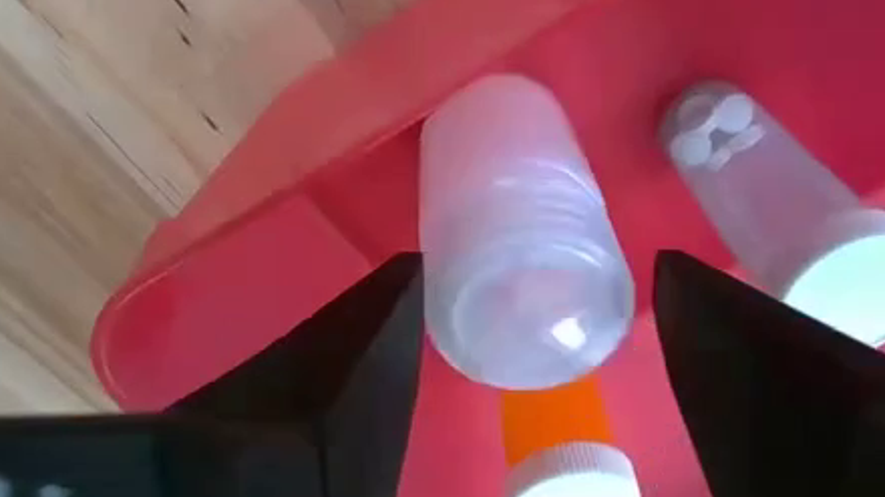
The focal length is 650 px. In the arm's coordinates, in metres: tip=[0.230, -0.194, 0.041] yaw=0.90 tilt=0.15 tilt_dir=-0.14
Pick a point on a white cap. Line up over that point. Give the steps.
White cap: pixel (855, 278)
Spot straight below the gripper: (548, 275)
Error right in the image ≈ 0.049 m
Error up in the image ≈ 0.003 m
Image right, in the arm's axes = (cos(yaw), sin(yaw)) = (cos(0.90), sin(0.90)) = (0.622, 0.783)
Image up, in the arm's axes = (-sin(yaw), cos(yaw)) = (-0.783, 0.622)
Move = error right × image right + error up × image up = 0.049 × (0.622, 0.783) + 0.003 × (-0.783, 0.622) = (0.028, 0.040) m
Goal = tip + move = (0.230, -0.194) + (0.028, 0.040) = (0.258, -0.154) m
Length of the move = √(0.028² + 0.040²) = 0.049 m
Already lined up (within 0.02 m)? 0.049 ≥ 0.02, so no
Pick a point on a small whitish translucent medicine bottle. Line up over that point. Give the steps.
Small whitish translucent medicine bottle: pixel (527, 284)
Spot straight below the gripper: (548, 275)
Error right in the image ≈ -0.006 m
Error up in the image ≈ 0.009 m
Image right, in the arm's axes = (cos(yaw), sin(yaw)) = (cos(0.90), sin(0.90)) = (0.622, 0.783)
Image up, in the arm's axes = (-sin(yaw), cos(yaw)) = (-0.783, 0.622)
Move = error right × image right + error up × image up = -0.006 × (0.622, 0.783) + 0.009 × (-0.783, 0.622) = (-0.011, 0.001) m
Goal = tip + move = (0.230, -0.194) + (-0.011, 0.001) = (0.219, -0.193) m
Length of the move = √((-0.011)² + 0.001²) = 0.011 m
Already lined up (within 0.02 m)? 0.011 < 0.02, so yes
